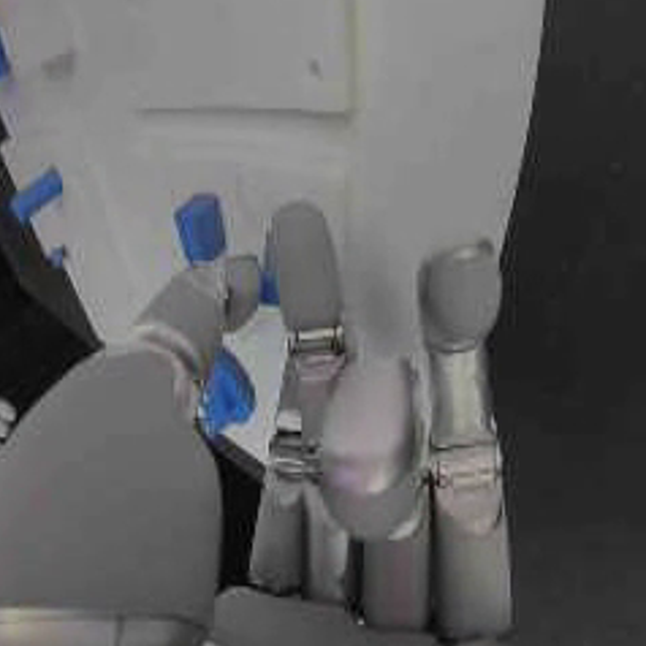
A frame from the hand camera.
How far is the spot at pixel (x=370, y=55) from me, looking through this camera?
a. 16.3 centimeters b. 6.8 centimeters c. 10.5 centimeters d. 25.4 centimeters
c.
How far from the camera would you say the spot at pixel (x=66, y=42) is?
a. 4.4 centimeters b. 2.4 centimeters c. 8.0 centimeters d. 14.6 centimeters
d.
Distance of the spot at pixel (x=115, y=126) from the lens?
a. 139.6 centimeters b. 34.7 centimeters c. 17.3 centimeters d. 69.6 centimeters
c.
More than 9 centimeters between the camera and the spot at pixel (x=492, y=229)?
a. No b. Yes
b.
